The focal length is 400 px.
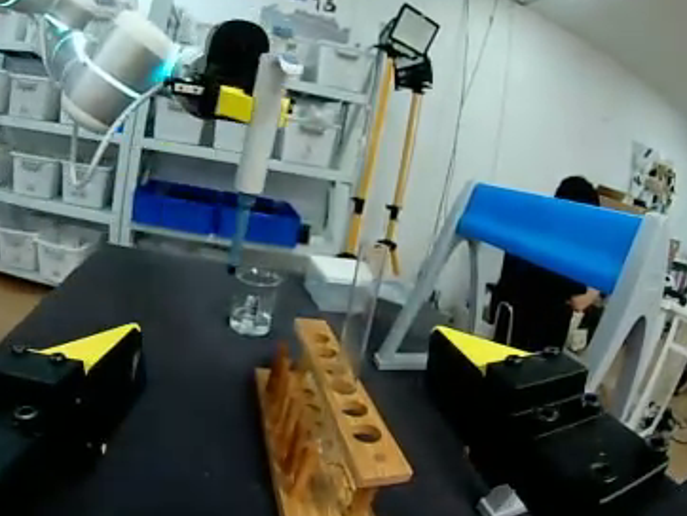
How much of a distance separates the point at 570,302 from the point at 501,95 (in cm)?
185.2

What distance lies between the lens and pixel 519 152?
2924 mm

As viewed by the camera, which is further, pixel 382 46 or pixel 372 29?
pixel 372 29

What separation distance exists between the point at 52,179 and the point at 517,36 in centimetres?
343.1

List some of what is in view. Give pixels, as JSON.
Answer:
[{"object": "beaker", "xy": [251, 304]}, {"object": "rack", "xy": [329, 442]}]

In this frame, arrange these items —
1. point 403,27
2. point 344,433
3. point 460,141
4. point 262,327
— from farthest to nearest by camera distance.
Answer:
1. point 460,141
2. point 403,27
3. point 262,327
4. point 344,433

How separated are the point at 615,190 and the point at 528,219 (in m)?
3.971

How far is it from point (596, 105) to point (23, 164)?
4521mm

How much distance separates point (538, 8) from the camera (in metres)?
2.604

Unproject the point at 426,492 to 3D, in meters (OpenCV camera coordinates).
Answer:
(0.080, 0.214, 0.314)

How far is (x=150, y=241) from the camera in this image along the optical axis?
85.07 inches

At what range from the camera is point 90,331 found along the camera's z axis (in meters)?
0.425

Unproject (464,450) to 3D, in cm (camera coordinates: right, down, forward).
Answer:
(13.2, 20.7, 37.9)

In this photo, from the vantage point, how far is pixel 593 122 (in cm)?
311.5

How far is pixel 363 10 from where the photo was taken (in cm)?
230.8

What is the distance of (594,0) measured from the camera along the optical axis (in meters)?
2.155

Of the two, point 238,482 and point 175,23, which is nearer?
point 238,482

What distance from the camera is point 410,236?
281.0cm
